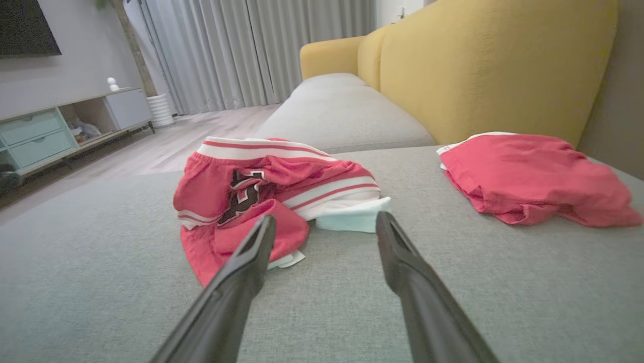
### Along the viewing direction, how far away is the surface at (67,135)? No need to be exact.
184 centimeters

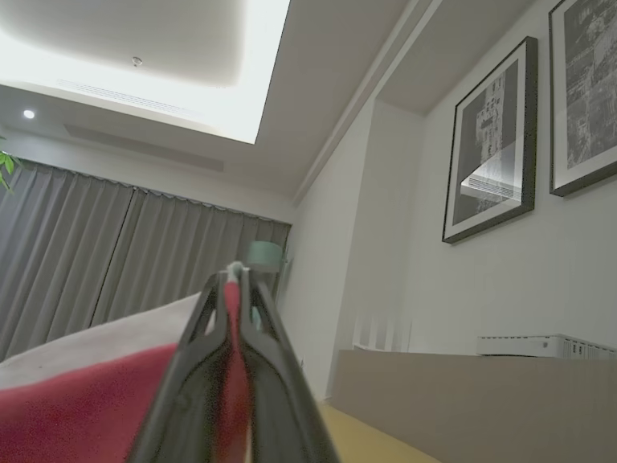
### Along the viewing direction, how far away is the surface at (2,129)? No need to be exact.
337 centimeters

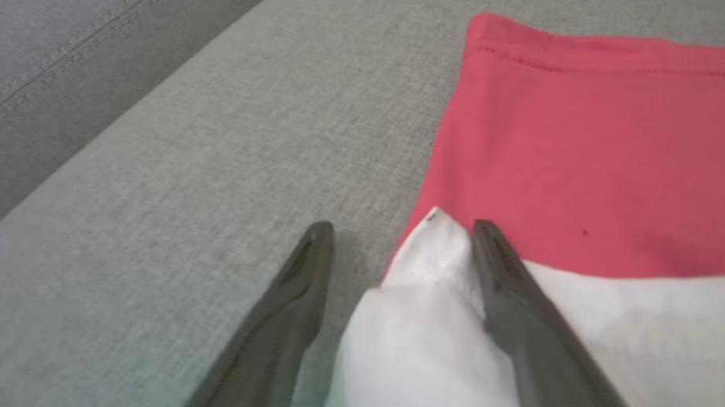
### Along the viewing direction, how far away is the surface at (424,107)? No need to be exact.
14 centimeters

